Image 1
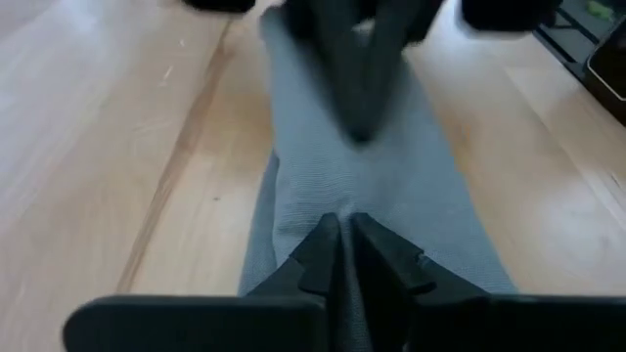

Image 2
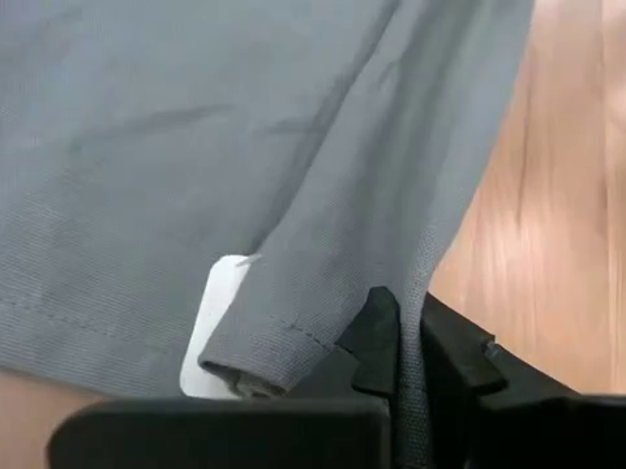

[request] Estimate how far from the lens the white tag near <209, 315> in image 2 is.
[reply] 118 millimetres
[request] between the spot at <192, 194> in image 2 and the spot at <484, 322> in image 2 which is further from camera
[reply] the spot at <484, 322> in image 2
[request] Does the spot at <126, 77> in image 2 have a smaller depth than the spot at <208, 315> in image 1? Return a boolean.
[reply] false
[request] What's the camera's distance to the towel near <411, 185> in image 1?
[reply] 140 millimetres
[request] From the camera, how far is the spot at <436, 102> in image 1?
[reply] 185 millimetres
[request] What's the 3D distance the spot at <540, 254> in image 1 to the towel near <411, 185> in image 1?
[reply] 55 millimetres
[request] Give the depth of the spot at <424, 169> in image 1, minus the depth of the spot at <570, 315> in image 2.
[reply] -39 millimetres
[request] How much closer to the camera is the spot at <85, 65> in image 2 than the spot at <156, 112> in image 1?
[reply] 50 millimetres
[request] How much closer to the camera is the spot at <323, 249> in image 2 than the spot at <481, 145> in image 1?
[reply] 32 millimetres
